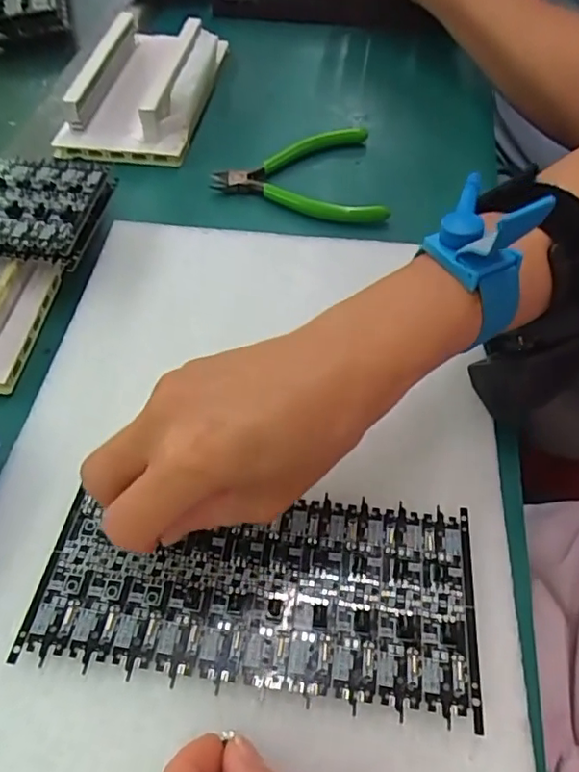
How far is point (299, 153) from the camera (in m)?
0.379
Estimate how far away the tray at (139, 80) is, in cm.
43.2
